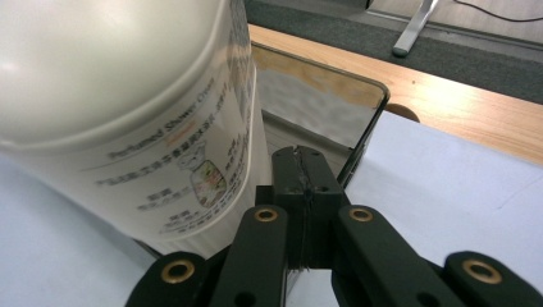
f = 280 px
Next: the point at (437, 229) or the point at (480, 142), which is closer to the camera? -> The point at (437, 229).
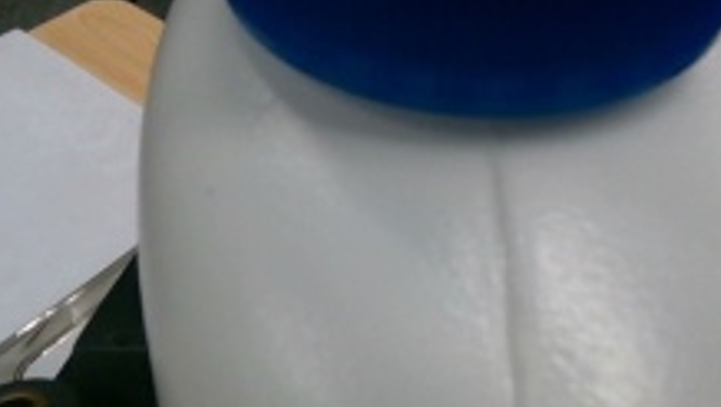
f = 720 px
Next: the point at (97, 392) or the point at (4, 319), which is closer to the camera? -> The point at (97, 392).
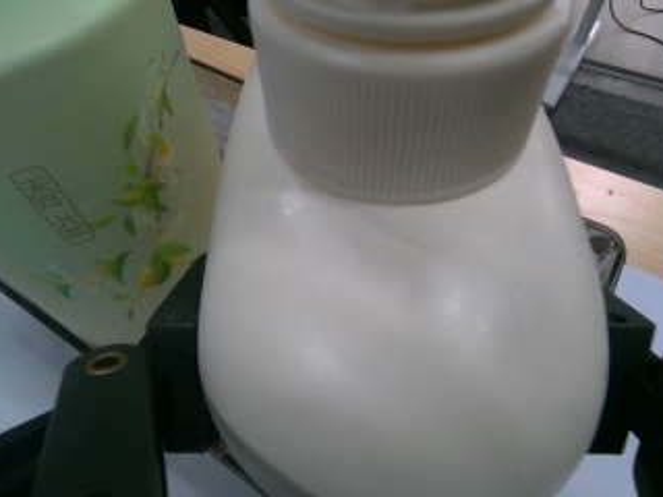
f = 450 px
Next: the green bottle seen at (52, 133) or the point at (181, 158), which is closer to the camera? -> The green bottle seen at (52, 133).
